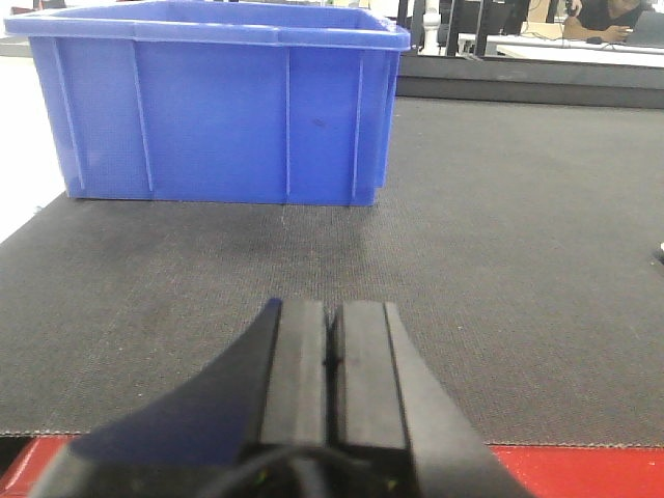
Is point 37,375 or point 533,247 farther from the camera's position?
point 533,247

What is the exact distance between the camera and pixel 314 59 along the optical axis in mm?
450

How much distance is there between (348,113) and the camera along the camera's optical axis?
47.3 cm

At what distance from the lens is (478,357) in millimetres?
313

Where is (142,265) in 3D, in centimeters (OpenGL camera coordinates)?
(-13.9, -2.9, -39.4)

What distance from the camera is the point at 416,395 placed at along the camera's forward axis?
3.32 inches

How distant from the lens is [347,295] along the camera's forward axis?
1.204ft

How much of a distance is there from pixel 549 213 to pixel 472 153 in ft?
0.70

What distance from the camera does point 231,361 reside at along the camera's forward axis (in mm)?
91

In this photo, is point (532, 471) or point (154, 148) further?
point (154, 148)

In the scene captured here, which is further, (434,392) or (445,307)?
(445,307)

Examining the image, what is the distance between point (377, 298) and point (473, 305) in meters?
0.07

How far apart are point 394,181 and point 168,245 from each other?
28.4 cm

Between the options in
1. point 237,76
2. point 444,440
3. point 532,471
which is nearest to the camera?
point 444,440

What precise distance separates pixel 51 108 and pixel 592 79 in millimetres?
1028

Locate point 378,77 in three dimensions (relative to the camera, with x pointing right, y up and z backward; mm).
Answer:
(50, 136, -463)

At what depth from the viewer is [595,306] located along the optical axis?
375 millimetres

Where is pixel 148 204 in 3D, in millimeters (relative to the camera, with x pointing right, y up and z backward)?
(-170, 22, -497)

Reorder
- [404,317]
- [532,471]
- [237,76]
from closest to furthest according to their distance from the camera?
[532,471]
[404,317]
[237,76]

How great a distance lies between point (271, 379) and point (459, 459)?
0.101 ft

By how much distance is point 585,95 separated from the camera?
108.4 centimetres

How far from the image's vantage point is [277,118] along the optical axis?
1.553ft

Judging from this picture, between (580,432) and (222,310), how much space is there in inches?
8.65
